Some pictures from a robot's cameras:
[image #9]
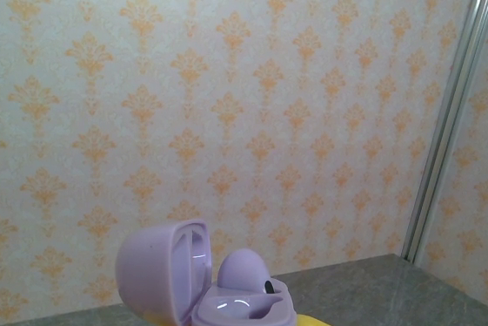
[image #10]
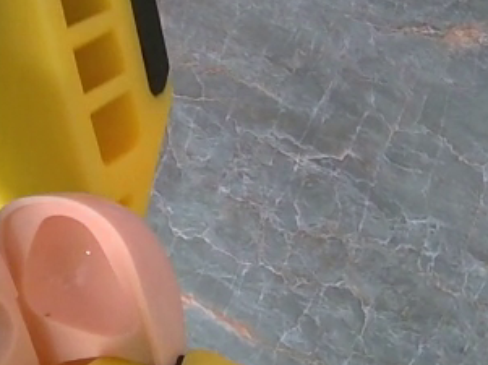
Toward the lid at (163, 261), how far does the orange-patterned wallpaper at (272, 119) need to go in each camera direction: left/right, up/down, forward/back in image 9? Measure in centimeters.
left: 7.3; down: 17.4; back: 56.7
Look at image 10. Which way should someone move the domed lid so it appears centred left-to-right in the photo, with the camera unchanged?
right
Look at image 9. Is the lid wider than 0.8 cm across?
Yes.
